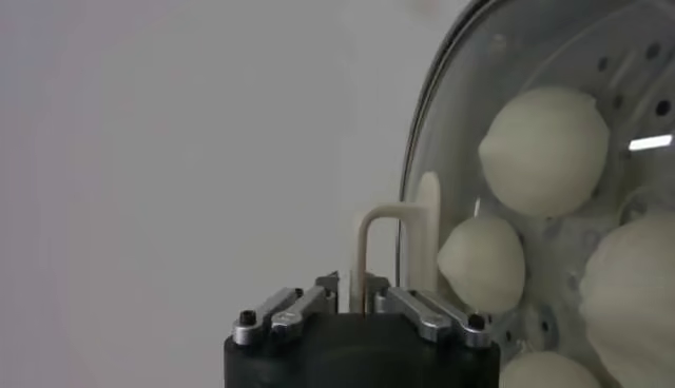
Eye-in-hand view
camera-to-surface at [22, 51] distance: 0.480 meters
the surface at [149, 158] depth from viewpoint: 0.482 meters
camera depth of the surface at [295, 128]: 0.482 meters
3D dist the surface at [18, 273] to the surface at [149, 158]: 0.239 meters
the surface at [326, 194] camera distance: 0.492 meters
